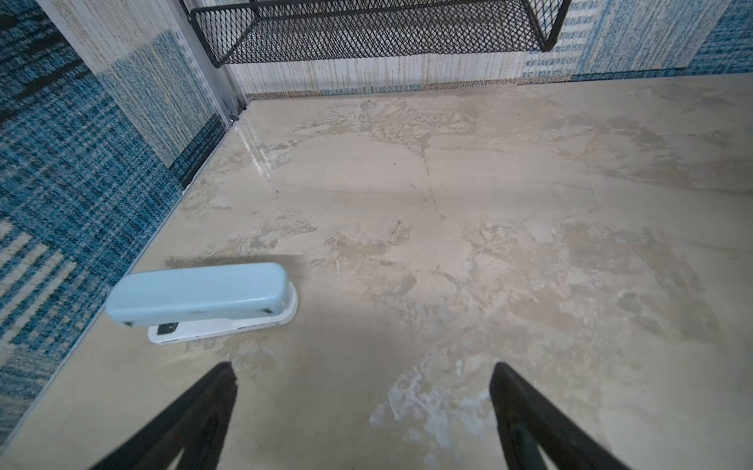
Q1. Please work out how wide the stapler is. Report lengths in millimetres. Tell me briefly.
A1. Roughly 46 millimetres.

